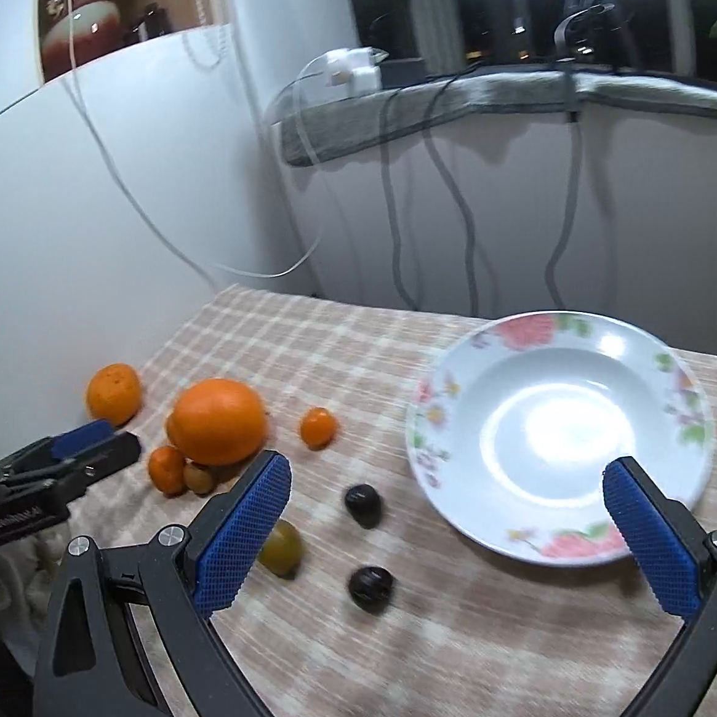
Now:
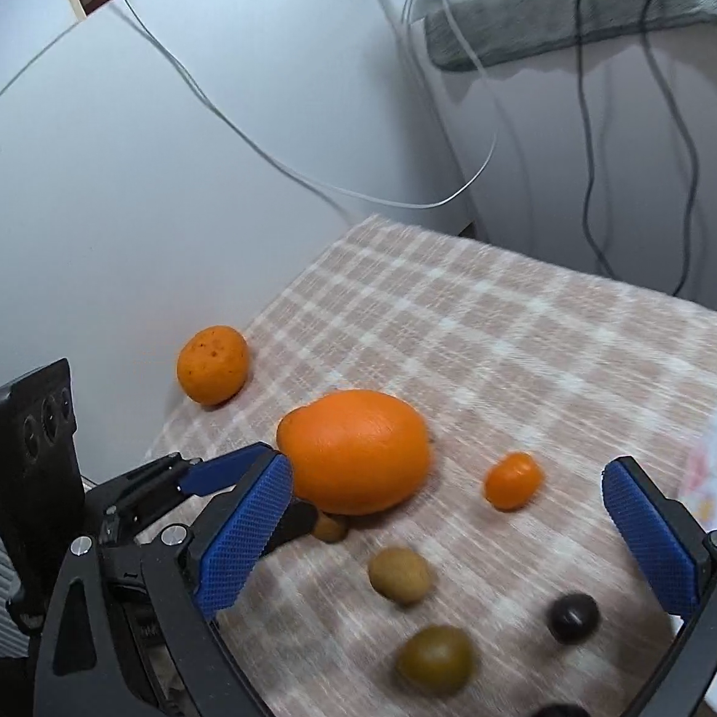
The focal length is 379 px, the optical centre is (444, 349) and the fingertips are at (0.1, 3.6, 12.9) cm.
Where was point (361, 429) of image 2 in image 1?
[221, 399]
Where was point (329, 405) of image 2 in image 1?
[200, 387]
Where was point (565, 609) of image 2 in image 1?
[351, 491]
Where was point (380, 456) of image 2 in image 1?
[232, 413]
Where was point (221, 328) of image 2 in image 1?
[121, 365]
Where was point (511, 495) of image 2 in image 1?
[316, 434]
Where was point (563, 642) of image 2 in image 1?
[364, 527]
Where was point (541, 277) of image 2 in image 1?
[344, 313]
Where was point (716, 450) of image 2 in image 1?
[440, 382]
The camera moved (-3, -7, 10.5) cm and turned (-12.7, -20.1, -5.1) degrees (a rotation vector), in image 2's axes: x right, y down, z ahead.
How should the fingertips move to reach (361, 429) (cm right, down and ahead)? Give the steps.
Match in image 1: (221, 399)
Lens distortion: noticeable, but triangulation still works here
Corrected for the turn = (221, 399) rotated by (12.7, 20.1, 5.1) degrees = (375, 301)
Parallax in y = 301 - 429 = -128 px
Pixels from centre = 301 - 349 = -48 px
Depth = (focal length * move down - pixels from centre * move ahead) / parallax = (379 * (-7) - (-48) * 10.5) / (-128) = (-2653 - (-504)) / (-128) = -2149 / (-128) = 16.8 cm
Right of the camera ~ -3.8 cm
Down from the camera ~ 3.7 cm
From the fingertips = (right, down, depth) - fingertips = (-3.8, 3.7, 16.8) - (0.1, 3.6, 12.9) = (-3.9, 0.1, 3.9) cm
Between the fingers? no
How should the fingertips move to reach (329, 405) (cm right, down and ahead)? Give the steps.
Match in image 1: (200, 387)
Lens distortion: noticeable, but triangulation still works here
Corrected for the turn = (200, 387) rotated by (12.7, 20.1, 5.1) degrees = (359, 289)
Parallax in y = 289 - 405 = -116 px
Pixels from centre = 289 - 349 = -60 px
Depth = (focal length * move down - pixels from centre * move ahead) / parallax = (379 * (-7) - (-60) * 10.5) / (-116) = (-2653 - (-630)) / (-116) = -2023 / (-116) = 17.4 cm
Right of the camera ~ -5.5 cm
Down from the camera ~ 2.7 cm
From the fingertips = (right, down, depth) - fingertips = (-5.5, 2.7, 17.4) - (0.1, 3.6, 12.9) = (-5.6, -0.9, 4.5) cm
Between the fingers? no
